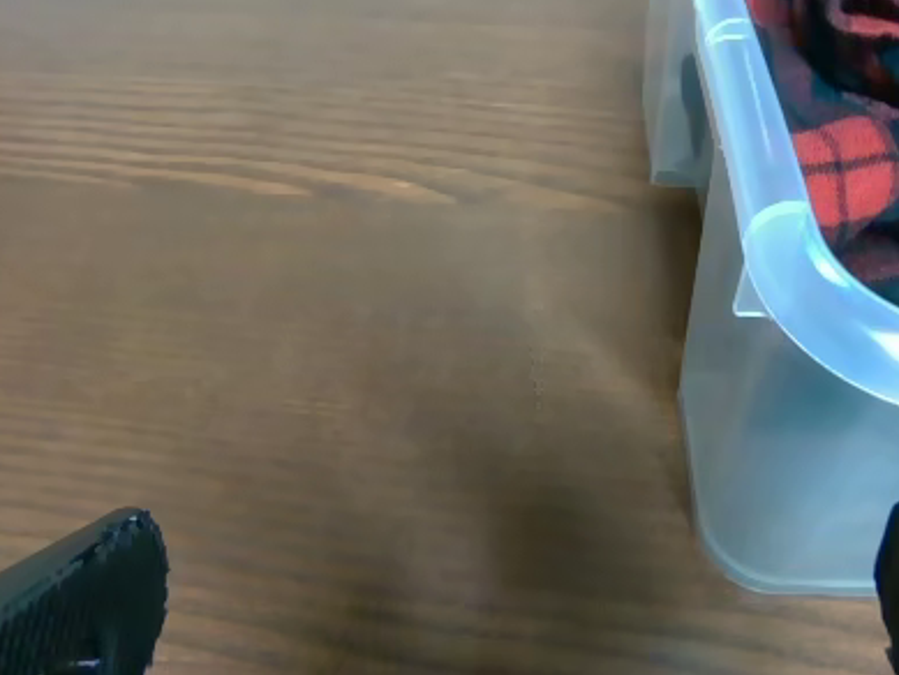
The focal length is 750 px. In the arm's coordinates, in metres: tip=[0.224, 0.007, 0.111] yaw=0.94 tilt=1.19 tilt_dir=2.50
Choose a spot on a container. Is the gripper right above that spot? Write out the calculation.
Container: pixel (791, 382)
Going straight down, the gripper lands: below the picture
Error right in the picture: about 0.056 m
Error up in the picture: about 0.042 m
Picture right, in the arm's axes = (cos(yaw), sin(yaw)) = (cos(0.94), sin(0.94)) = (0.590, 0.808)
Picture up, in the arm's axes = (-sin(yaw), cos(yaw)) = (-0.808, 0.590)
Move = error right * picture right + error up * picture up = 0.056 * (0.590, 0.808) + 0.042 * (-0.808, 0.590) = (-0.001, 0.070) m
New position = tip + move = (0.224, 0.007) + (-0.001, 0.070) = (0.223, 0.077) m
Length of the move = sqrt((-0.001)^2 + 0.070^2) = 0.070 m
Lined up (within 0.02 m)? 0.070 >= 0.02, so no
